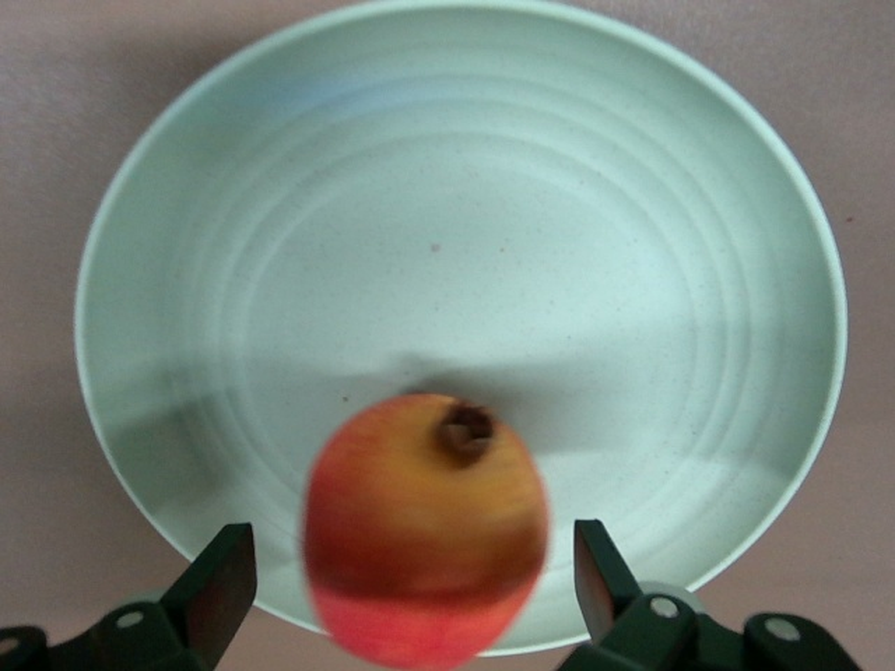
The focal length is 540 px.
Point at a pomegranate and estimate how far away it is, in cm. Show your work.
Position in the image: (424, 527)
Edges: (304, 531), (548, 531)
Size in the image = 548 − 304 = 244 px
Real size ≈ 7.2 cm
Depth = focal length × real size ÷ size in the image = 540 × 7.2 ÷ 244 = 15.9 cm
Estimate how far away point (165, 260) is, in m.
0.165
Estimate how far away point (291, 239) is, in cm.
17.1
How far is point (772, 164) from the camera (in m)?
0.147
